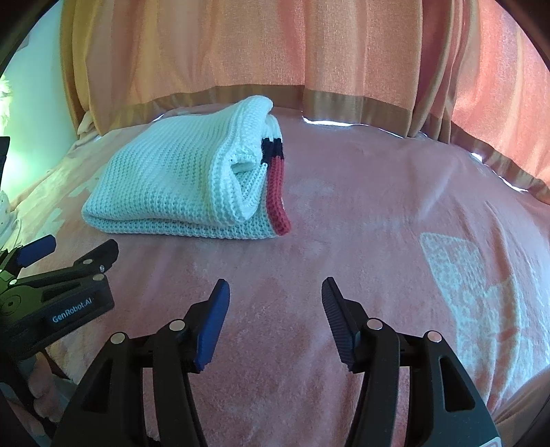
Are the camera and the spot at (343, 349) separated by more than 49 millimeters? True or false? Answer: True.
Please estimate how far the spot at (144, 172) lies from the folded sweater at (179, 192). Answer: 53 millimeters.
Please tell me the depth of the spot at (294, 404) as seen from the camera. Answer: 117 millimeters.
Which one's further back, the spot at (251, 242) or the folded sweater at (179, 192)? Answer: The spot at (251, 242).
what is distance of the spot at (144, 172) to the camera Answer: 174 millimeters.
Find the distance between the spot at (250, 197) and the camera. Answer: 164 millimeters.
